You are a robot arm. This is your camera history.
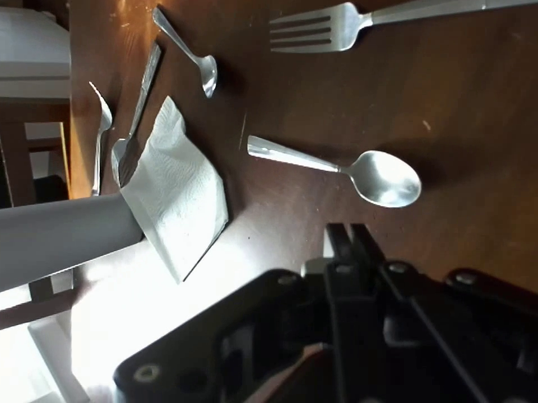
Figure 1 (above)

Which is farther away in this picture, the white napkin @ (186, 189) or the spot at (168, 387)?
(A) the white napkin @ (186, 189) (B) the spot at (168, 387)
(A)
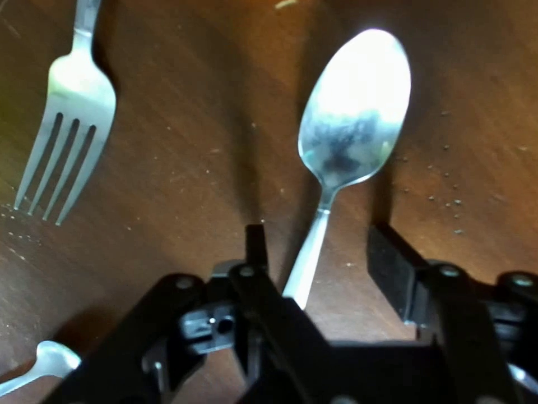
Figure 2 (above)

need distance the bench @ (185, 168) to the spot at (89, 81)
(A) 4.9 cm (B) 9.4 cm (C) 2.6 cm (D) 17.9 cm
(A)
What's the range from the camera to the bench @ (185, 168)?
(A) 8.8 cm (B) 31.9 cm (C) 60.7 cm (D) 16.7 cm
(D)
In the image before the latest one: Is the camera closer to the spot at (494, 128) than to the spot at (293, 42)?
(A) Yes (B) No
(A)
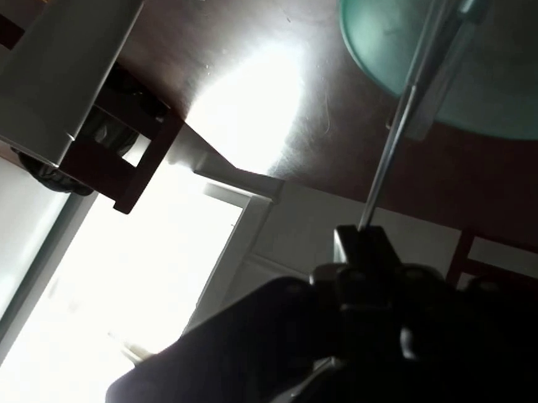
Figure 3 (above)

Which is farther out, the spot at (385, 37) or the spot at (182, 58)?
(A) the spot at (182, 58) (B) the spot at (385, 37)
(A)
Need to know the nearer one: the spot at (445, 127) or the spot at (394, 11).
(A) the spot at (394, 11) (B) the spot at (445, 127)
(A)
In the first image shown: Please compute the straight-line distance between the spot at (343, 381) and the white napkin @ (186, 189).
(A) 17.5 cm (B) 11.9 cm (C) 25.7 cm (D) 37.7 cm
(D)
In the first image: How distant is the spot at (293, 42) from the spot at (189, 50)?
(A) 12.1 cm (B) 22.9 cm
(A)
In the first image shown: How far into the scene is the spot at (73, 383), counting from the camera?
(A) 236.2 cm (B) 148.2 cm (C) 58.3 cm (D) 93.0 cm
(B)
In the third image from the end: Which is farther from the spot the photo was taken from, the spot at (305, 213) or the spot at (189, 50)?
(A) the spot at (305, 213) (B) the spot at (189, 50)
(B)
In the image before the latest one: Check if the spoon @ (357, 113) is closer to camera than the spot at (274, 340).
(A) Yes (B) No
(B)
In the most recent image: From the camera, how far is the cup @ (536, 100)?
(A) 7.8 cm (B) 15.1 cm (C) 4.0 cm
(B)
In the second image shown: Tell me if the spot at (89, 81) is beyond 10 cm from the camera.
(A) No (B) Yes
(B)
